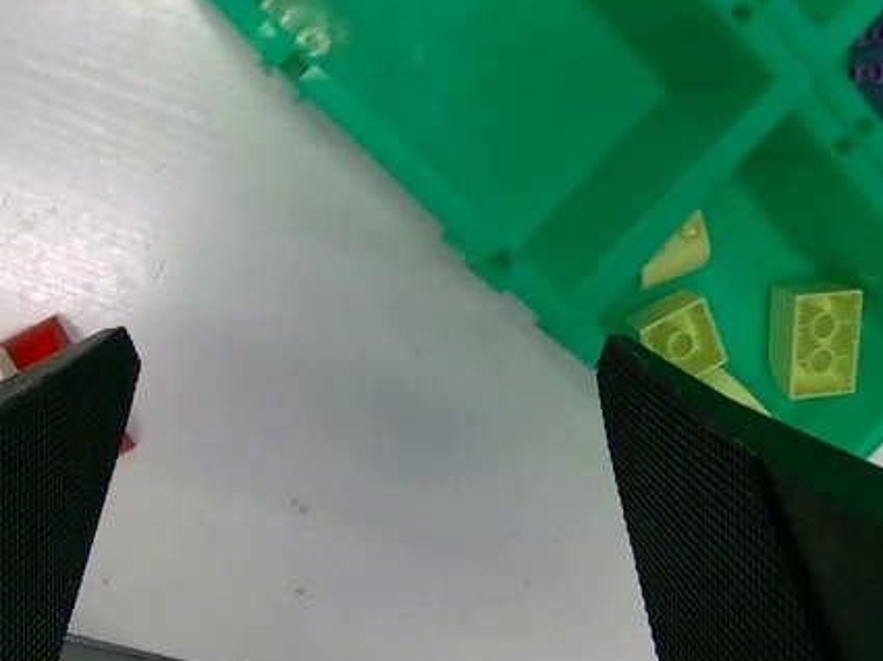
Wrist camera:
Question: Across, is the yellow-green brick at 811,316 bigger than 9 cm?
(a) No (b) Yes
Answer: (a) No

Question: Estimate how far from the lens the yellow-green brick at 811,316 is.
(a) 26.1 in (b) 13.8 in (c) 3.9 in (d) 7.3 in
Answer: (b) 13.8 in

